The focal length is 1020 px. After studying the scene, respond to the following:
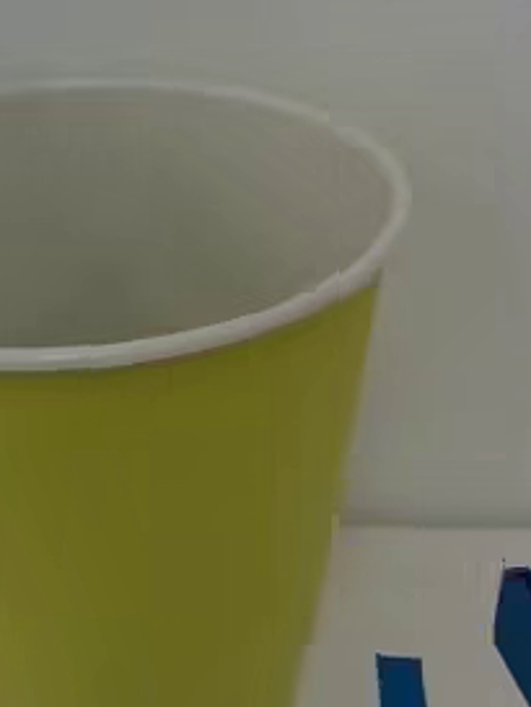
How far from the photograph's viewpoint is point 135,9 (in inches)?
15.21

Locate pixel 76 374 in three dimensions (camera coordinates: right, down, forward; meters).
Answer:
(-0.043, 0.005, 0.229)

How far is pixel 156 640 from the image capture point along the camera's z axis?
305 millimetres

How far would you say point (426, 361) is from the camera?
0.479m

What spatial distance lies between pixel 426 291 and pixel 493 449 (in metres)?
0.096

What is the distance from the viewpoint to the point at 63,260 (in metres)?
0.410

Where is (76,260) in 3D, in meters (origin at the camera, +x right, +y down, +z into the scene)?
(-0.077, -0.038, 0.411)

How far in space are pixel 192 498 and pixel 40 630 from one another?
2.63 inches

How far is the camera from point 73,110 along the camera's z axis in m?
0.383

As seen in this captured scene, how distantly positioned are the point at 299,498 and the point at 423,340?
0.185 metres

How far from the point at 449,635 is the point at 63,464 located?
0.269 metres

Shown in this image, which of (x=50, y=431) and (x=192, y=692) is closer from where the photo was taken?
(x=50, y=431)

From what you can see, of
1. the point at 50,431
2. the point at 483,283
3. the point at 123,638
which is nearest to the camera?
the point at 50,431

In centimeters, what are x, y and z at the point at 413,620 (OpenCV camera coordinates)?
(6.5, 11.9, 47.1)

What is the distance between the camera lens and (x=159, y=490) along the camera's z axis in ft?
0.866

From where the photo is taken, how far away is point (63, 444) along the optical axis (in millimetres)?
245

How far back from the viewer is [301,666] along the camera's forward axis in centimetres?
40.2

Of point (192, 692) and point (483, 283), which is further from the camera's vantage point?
point (483, 283)

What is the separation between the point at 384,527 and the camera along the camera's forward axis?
1.718 feet

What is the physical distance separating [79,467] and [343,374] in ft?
0.264

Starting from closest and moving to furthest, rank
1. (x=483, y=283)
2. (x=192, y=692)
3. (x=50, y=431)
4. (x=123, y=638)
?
(x=50, y=431) → (x=123, y=638) → (x=192, y=692) → (x=483, y=283)

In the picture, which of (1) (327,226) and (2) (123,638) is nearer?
(2) (123,638)

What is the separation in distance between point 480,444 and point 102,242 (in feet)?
0.695
